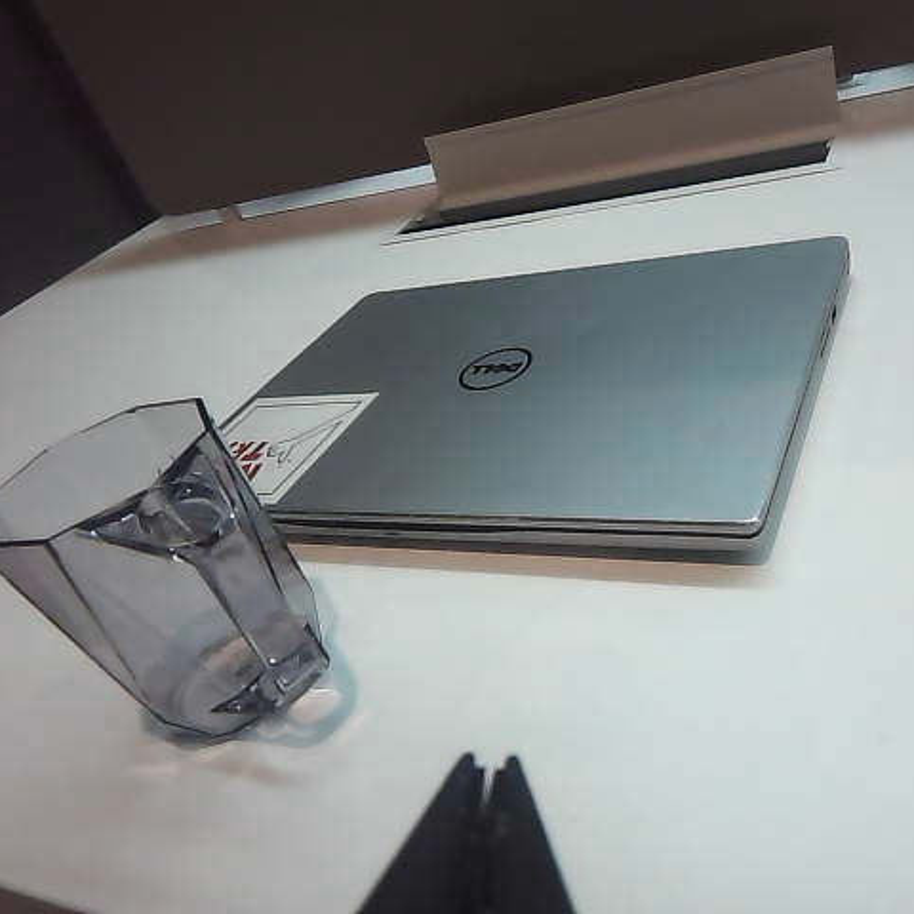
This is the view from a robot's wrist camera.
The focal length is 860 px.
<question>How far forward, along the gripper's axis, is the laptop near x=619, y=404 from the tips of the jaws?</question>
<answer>About 27.2 cm, forward only.</answer>
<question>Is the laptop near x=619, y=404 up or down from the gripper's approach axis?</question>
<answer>Move down.</answer>
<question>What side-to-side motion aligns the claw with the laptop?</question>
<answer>About 2.4 cm right.</answer>
